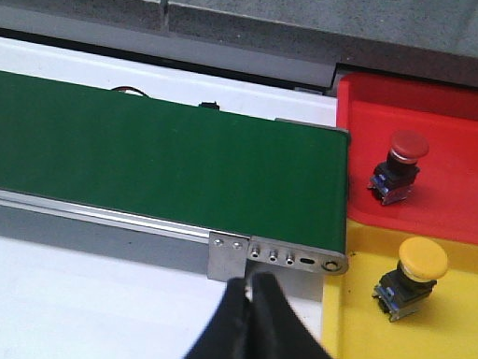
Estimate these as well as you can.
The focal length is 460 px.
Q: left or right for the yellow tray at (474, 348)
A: right
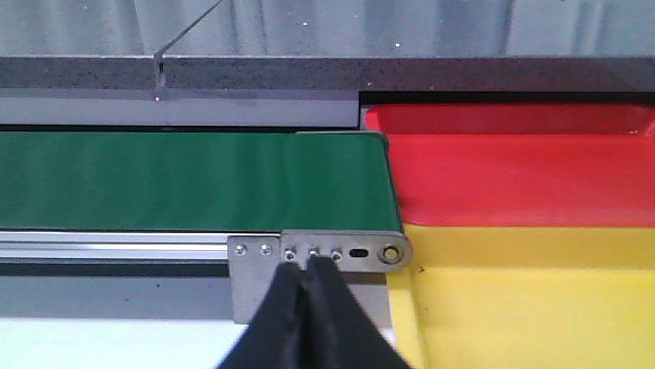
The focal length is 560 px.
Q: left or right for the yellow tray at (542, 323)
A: right
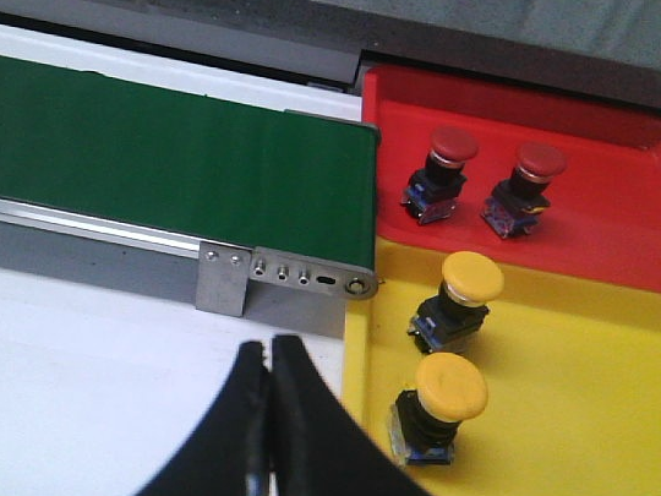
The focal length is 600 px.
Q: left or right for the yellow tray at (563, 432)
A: right
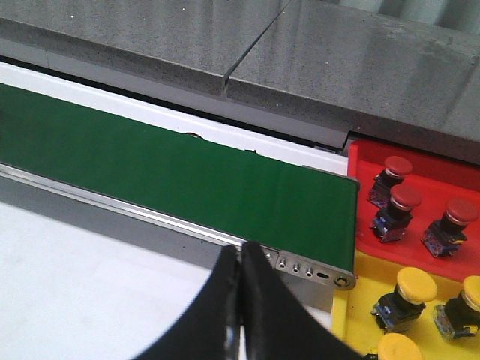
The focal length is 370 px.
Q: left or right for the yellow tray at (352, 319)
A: right
